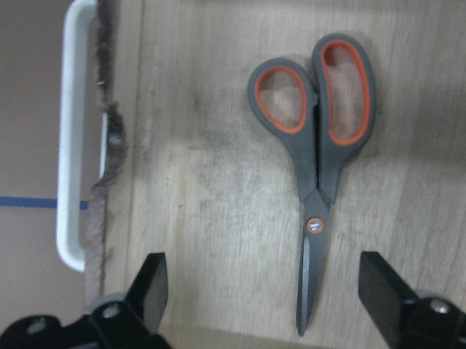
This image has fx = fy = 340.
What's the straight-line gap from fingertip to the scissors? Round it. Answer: The scissors is 9 cm away.
